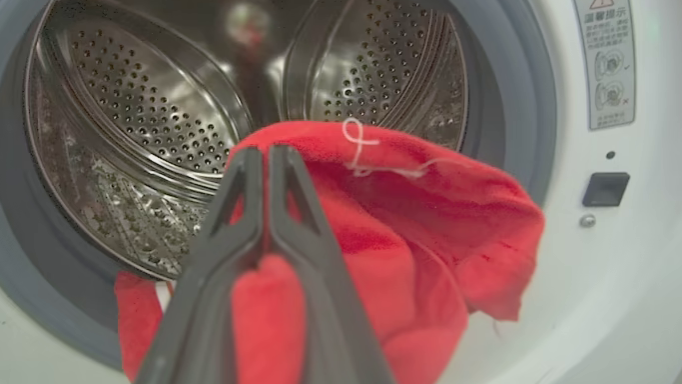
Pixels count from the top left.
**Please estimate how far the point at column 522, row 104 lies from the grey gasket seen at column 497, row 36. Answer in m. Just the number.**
0.042

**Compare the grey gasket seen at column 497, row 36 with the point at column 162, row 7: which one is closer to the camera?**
grey gasket seen at column 497, row 36

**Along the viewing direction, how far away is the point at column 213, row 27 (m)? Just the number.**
0.581

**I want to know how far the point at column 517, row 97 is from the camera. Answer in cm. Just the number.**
26.5

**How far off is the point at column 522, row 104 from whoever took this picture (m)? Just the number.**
0.267

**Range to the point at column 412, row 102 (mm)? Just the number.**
689

